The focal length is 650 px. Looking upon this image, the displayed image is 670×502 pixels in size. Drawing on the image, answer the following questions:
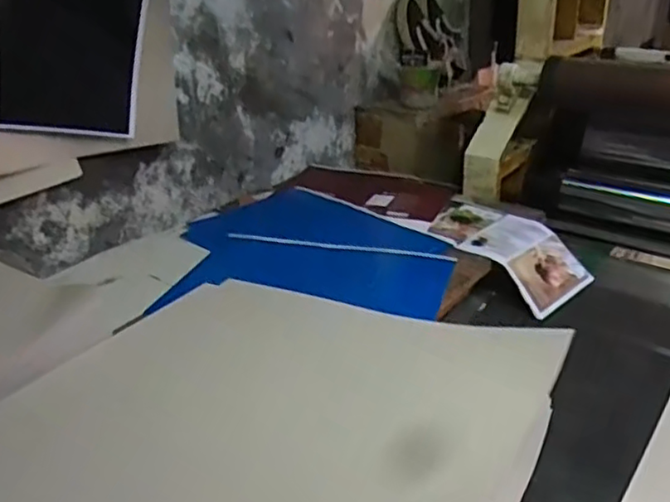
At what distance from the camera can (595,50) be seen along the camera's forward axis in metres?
1.66

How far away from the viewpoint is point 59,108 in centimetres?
102.8

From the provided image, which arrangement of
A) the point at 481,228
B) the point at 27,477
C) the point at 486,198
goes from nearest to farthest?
1. the point at 27,477
2. the point at 481,228
3. the point at 486,198

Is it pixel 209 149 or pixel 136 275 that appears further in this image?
pixel 209 149

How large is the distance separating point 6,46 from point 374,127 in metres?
0.99

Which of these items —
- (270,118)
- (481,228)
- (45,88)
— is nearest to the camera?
(45,88)

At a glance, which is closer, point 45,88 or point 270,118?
point 45,88

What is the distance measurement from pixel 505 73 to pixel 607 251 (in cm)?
43.7

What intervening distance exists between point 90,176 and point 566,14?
1095 millimetres

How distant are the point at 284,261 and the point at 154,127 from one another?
14.17 inches

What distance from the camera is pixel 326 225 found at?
1.34 meters

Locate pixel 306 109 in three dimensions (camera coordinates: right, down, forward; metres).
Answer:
(-0.070, -0.347, 1.589)

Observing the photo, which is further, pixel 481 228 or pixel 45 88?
pixel 481 228

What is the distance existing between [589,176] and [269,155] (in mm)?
723

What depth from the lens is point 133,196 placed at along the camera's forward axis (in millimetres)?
1240

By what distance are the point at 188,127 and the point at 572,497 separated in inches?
38.34

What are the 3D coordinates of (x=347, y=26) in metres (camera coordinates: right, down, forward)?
(0.031, -0.572, 1.644)

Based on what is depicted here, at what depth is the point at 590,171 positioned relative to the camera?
4.588 feet

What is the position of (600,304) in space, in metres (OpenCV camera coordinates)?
(0.465, 0.094, 1.126)

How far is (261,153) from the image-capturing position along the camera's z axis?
1.51m

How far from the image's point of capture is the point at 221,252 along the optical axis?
1.34m

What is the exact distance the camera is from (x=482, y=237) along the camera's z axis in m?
1.20

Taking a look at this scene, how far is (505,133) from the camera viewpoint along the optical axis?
1.38 meters
